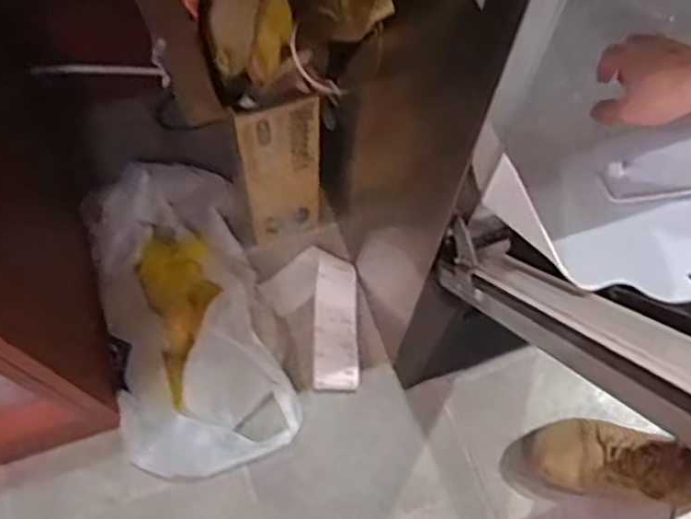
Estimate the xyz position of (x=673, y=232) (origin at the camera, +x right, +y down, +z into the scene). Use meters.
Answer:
(0.225, -0.019, 0.457)

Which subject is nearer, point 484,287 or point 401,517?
point 484,287

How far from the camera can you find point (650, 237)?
458mm

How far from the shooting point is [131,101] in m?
1.024

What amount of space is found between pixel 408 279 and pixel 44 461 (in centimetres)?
53.7

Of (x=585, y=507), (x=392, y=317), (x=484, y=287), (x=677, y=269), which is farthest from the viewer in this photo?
(x=392, y=317)

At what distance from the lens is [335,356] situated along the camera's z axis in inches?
36.04

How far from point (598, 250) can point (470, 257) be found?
120mm

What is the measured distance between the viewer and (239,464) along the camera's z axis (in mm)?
870

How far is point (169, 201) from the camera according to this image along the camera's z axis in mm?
991

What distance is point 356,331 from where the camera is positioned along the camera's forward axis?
947 millimetres

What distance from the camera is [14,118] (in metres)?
0.931

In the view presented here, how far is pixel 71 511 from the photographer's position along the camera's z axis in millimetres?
850

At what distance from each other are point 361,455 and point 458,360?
19.1 cm

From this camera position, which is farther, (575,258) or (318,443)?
(318,443)

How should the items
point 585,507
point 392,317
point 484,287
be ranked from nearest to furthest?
point 484,287, point 585,507, point 392,317

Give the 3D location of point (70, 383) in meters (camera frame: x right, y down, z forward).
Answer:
(-0.278, 0.125, 0.705)

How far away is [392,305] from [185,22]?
1.540 ft

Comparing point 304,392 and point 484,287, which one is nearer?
point 484,287

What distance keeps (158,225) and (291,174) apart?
22.7cm

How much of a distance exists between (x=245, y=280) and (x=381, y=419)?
0.263 meters

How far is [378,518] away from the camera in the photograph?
0.878 meters

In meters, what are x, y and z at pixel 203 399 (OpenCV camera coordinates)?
(-0.177, 0.175, 0.860)
